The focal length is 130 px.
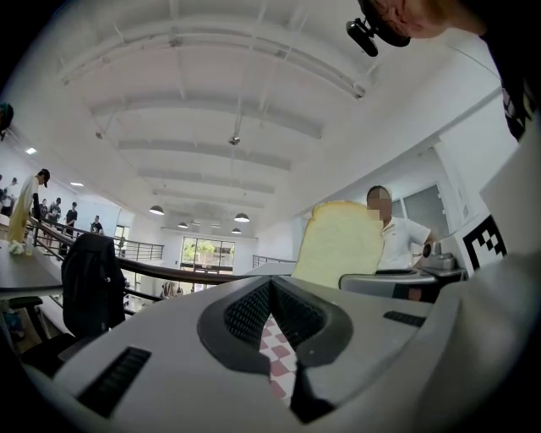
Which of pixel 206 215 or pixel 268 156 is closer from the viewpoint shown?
pixel 268 156

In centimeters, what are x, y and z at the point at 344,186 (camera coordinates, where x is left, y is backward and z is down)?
(-120.8, -188.6, -47.1)

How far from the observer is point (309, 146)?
115.02 inches

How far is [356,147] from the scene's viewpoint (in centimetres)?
164.9

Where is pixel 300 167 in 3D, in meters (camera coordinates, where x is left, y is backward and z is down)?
(-0.822, -3.310, -1.321)

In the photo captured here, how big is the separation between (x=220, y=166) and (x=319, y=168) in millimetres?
3027

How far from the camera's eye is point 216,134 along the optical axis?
105.99 inches

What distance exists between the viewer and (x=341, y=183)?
1.96 metres

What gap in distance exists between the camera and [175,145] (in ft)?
9.24

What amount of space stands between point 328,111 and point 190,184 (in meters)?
5.09

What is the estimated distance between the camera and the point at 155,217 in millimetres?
5494

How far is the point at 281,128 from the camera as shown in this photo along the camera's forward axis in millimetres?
2490

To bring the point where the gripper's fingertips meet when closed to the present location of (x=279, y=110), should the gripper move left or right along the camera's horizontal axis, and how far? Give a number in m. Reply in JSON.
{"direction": "right", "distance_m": 0.164}

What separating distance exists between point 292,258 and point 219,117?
4048mm

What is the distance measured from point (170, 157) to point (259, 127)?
3027mm

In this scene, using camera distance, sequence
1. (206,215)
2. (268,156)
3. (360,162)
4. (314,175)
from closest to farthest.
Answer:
1. (360,162)
2. (314,175)
3. (268,156)
4. (206,215)

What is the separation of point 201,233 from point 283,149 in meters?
5.64

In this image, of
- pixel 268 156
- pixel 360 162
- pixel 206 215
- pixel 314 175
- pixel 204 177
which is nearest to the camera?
pixel 360 162

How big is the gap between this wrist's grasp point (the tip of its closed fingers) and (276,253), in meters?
4.67

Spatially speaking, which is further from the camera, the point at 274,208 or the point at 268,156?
the point at 274,208

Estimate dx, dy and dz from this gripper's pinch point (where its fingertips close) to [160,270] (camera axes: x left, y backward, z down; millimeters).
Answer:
(752, -554, 318)

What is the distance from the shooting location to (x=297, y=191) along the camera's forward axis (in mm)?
3346

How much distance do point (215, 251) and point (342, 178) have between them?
6388 mm

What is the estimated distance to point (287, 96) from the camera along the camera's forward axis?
1752 mm

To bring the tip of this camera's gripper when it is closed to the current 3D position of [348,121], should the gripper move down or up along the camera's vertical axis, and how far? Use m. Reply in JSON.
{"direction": "up", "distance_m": 1.728}

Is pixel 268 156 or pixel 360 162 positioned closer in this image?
pixel 360 162

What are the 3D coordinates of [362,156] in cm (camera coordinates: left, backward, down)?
(-135.9, -155.3, -86.7)
